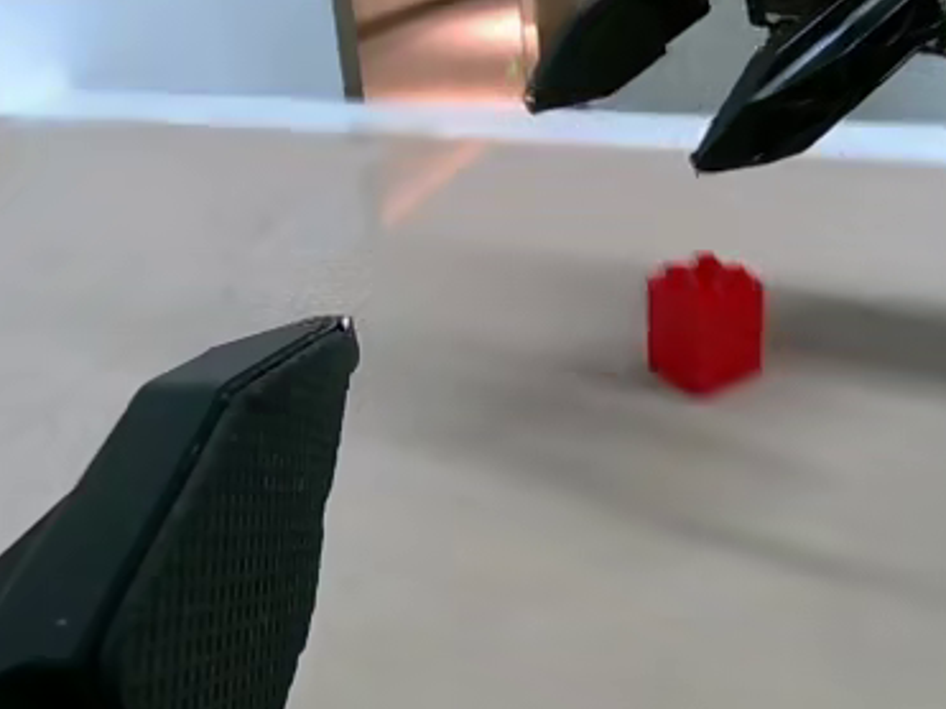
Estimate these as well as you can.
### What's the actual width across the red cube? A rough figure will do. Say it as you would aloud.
Four centimetres.

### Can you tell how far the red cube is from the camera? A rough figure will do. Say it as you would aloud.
Thirty-four centimetres.

